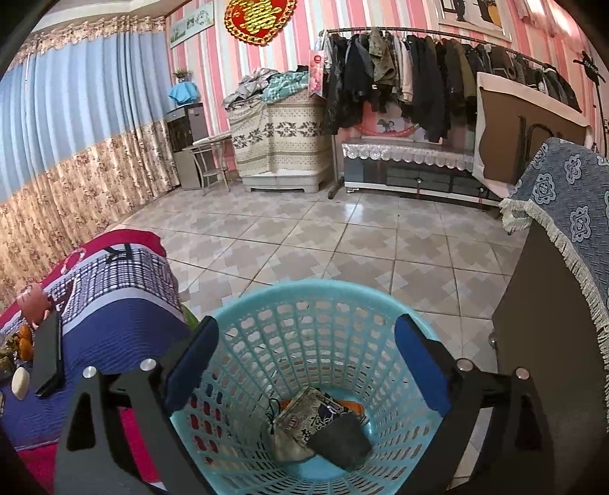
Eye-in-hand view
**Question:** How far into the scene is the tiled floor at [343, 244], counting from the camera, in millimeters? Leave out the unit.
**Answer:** 1227

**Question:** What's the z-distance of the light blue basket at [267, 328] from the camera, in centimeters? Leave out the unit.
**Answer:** 27.4

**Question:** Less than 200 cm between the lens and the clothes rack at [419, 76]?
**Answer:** Yes

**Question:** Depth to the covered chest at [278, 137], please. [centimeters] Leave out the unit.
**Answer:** 168.6

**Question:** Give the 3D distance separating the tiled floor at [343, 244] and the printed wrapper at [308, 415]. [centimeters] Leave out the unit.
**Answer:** 98.9

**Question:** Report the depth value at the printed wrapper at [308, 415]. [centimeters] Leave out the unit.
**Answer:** 30.1

